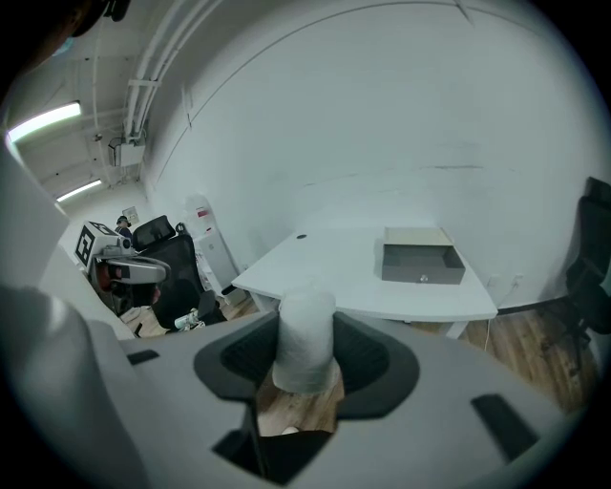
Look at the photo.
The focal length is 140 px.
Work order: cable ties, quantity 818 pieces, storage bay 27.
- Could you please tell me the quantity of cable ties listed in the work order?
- The work order lists 818 pieces of cable ties.
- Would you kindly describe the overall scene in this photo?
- This is a wide, fisheye view of a room with white walls and a wood-look floor. A dark gripper holds a pale object in the foreground, with a white table and an open grey container beyond it. Dark office chairs stand to the left and right, and lights and pipes run along the ceiling at the upper left.
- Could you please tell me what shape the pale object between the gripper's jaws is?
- It is roughly cylindrical.
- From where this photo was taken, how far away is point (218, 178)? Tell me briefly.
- 1.136 metres, roughly.
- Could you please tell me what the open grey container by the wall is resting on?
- The white table.
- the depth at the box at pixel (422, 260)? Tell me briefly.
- Estimated at 0.408 metres.
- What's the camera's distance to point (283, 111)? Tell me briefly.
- 0.679 metres.
